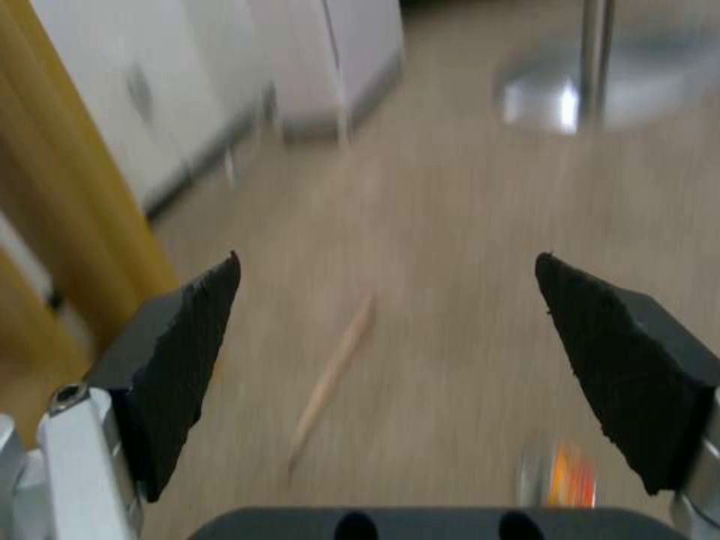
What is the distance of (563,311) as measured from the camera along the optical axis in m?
0.110

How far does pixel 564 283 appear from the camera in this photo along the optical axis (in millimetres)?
107
